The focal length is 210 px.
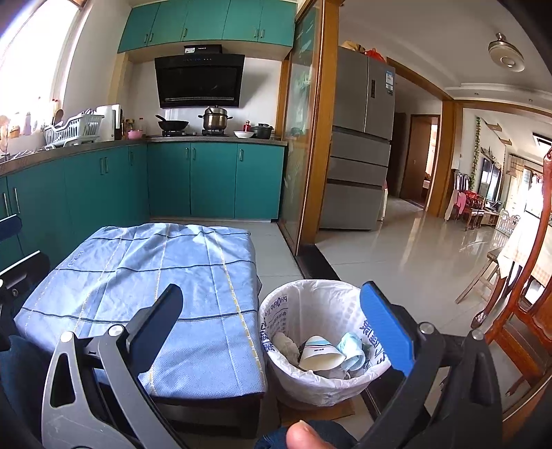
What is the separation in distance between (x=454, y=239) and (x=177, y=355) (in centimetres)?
333.2

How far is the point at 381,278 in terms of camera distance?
1.353 m

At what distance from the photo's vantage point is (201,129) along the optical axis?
80.10 inches

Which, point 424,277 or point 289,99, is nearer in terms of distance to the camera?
point 424,277

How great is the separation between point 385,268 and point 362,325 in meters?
1.256

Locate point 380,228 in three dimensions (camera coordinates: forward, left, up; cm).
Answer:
(231.4, -128.1, -4.6)

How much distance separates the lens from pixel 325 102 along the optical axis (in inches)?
49.44

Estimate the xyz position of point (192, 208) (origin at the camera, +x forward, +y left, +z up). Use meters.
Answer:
(1.896, 0.761, 0.145)

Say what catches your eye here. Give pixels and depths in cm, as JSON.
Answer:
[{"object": "corner cabinets", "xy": [214, 180], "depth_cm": 183.6}, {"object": "paper cup", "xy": [318, 355], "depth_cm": 34.1}]

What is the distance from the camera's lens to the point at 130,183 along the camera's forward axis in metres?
1.363

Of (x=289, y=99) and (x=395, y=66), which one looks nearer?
(x=289, y=99)

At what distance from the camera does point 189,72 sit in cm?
157.3

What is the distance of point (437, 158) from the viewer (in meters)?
3.100

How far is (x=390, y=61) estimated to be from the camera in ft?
6.879

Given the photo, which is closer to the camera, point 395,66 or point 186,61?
point 186,61

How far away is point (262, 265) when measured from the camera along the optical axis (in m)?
1.410

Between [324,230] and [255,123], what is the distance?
4.530ft

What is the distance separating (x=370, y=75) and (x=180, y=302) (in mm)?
2237
